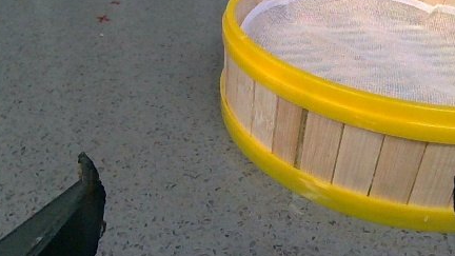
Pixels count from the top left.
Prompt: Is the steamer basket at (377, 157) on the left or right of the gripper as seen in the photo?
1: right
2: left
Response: 1

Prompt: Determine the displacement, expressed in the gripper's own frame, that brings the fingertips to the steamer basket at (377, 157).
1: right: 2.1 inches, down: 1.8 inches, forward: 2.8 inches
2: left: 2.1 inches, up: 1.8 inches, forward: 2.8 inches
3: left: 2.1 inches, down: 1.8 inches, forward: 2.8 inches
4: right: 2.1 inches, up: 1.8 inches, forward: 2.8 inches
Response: 1

